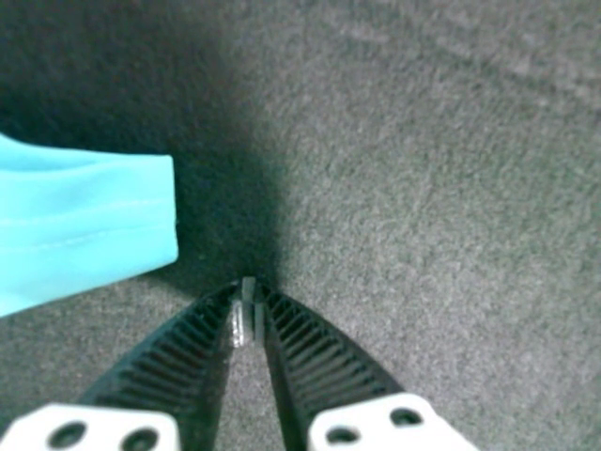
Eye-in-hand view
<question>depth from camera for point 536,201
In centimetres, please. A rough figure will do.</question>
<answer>approximately 15 cm</answer>
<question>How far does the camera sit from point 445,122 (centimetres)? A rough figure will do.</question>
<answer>approximately 14 cm</answer>
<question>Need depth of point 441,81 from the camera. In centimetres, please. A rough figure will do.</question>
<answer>approximately 14 cm</answer>
